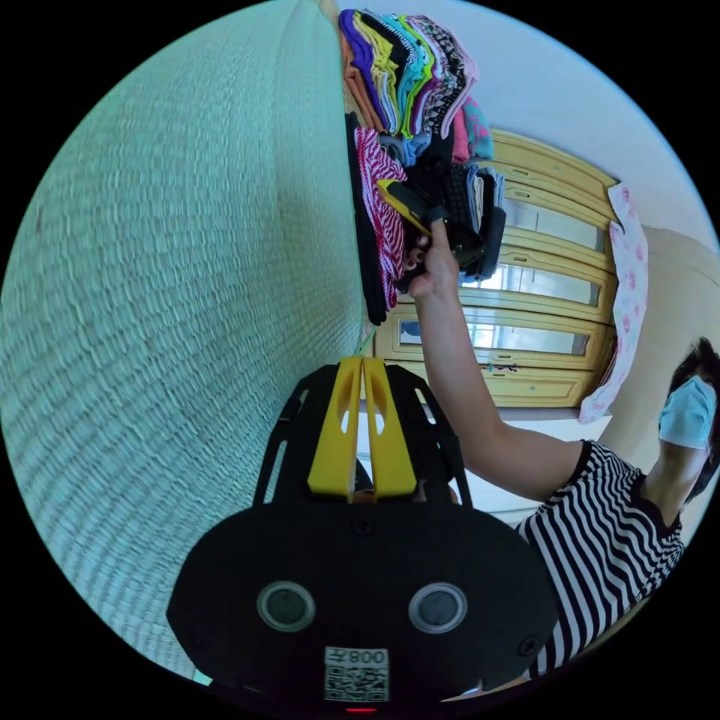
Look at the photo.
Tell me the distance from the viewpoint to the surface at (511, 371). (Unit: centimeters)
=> 181.8 cm.
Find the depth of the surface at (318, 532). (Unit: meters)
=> 0.045 m.
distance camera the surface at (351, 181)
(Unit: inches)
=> 15.4 in.
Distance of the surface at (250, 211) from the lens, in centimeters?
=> 14.2 cm.
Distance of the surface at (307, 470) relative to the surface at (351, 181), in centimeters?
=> 58.1 cm.
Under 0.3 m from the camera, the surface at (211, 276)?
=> Yes.
